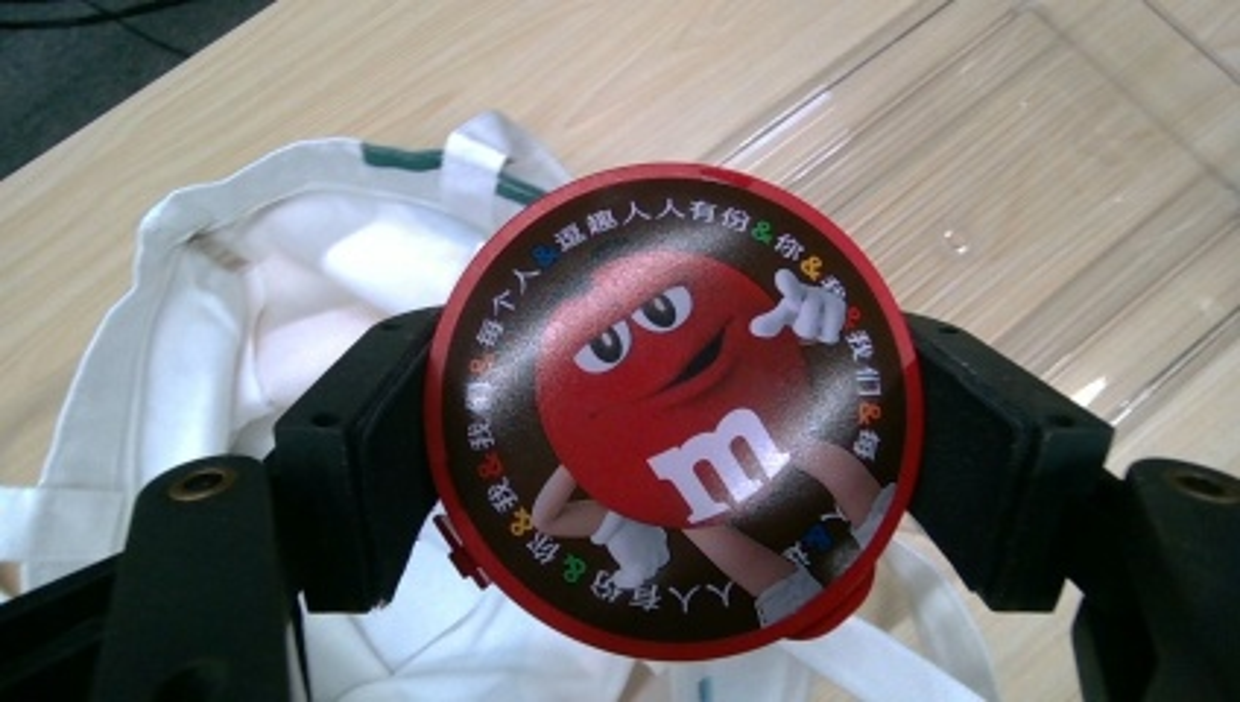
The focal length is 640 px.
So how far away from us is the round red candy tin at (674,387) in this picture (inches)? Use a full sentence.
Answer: Seen from the camera, the round red candy tin at (674,387) lies at a depth of 3.2 in.
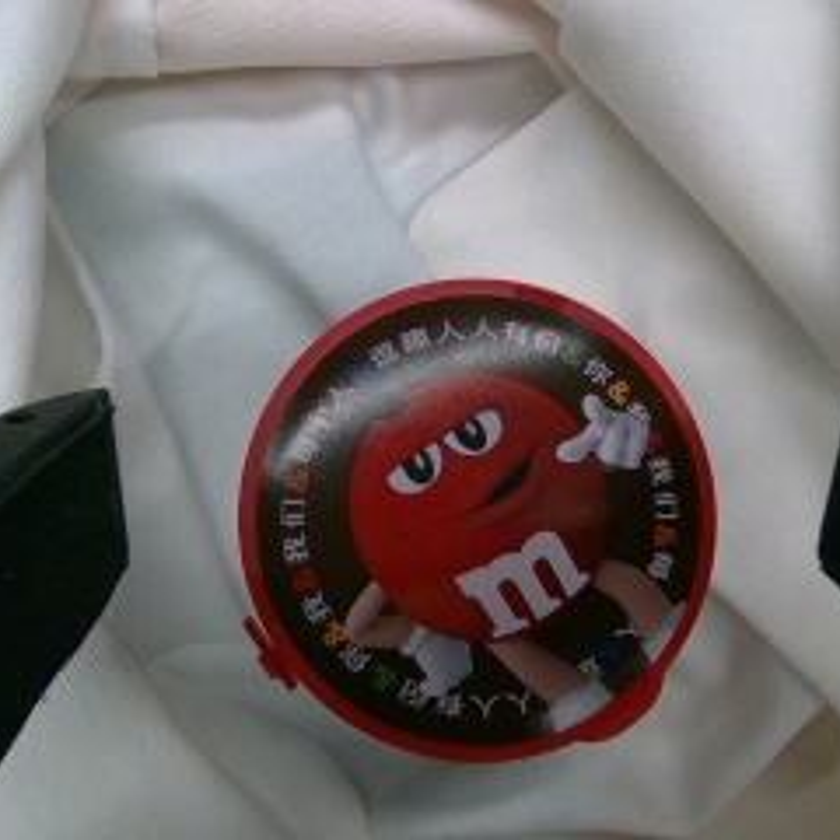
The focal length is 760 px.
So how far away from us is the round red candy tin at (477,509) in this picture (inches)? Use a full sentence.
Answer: Seen from the camera, the round red candy tin at (477,509) lies at a depth of 3.9 in.
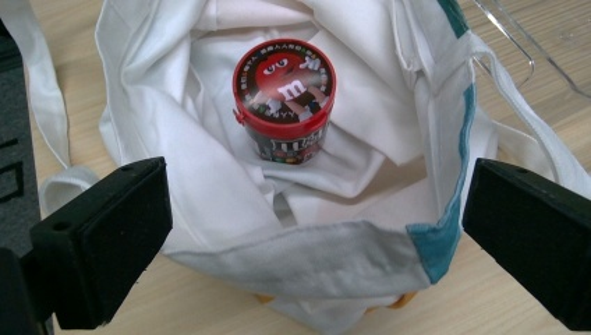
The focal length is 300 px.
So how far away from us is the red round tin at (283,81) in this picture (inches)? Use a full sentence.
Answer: Seen from the camera, the red round tin at (283,81) lies at a depth of 7.1 in.
